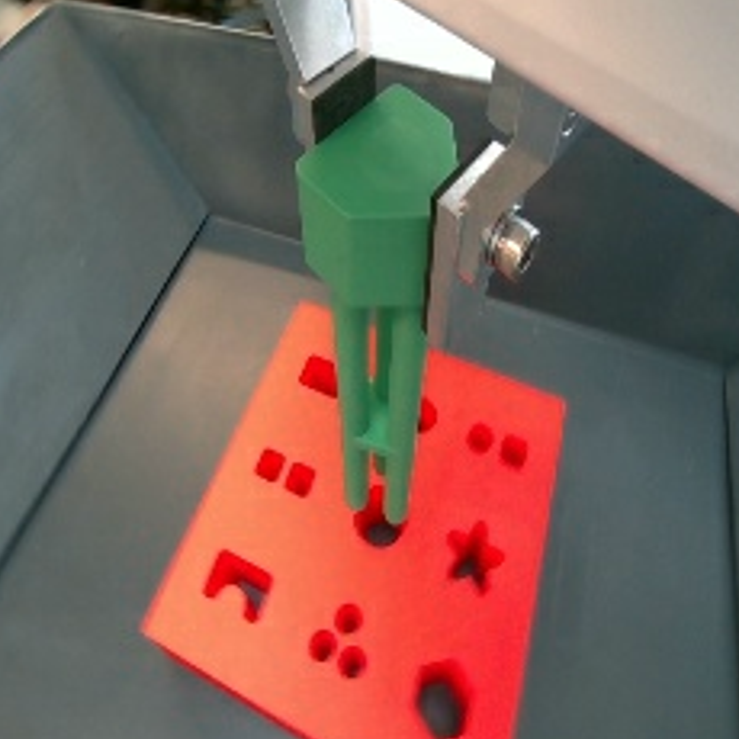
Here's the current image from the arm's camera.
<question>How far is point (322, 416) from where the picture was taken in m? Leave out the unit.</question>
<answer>0.386</answer>
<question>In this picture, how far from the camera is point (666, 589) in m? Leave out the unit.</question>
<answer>0.370</answer>
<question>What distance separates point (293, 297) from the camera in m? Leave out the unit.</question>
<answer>0.505</answer>
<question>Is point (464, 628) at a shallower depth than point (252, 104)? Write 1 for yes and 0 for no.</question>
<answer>1</answer>
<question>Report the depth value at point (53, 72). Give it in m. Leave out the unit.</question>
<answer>0.472</answer>
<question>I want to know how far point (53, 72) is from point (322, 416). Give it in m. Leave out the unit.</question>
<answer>0.369</answer>
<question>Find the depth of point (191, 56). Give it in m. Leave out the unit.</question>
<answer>0.474</answer>
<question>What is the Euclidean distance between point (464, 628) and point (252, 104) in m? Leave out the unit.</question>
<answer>0.391</answer>
